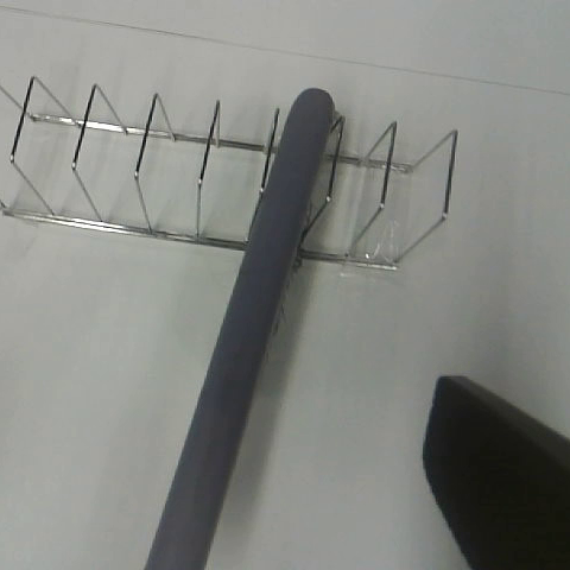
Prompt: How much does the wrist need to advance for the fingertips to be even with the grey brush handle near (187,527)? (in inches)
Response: 5.0 inches

